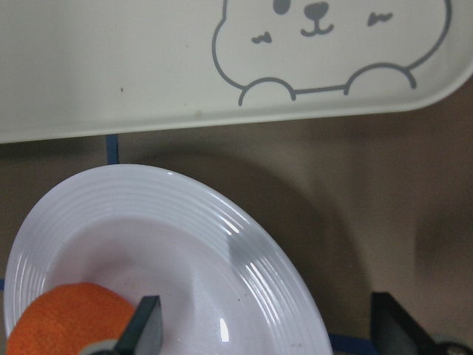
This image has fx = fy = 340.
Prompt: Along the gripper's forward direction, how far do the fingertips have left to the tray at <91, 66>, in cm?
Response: 7.3

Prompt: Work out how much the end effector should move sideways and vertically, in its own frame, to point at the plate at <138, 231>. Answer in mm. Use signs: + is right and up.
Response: -72, 22

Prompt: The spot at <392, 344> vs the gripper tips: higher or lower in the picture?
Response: lower

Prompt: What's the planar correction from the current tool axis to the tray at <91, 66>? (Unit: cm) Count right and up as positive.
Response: -10.7, 12.4

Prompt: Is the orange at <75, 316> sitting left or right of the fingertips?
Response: left

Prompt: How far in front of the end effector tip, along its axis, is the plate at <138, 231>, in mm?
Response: 48

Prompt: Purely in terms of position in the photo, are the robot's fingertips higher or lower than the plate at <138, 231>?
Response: lower

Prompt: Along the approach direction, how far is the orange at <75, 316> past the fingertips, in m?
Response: 0.024

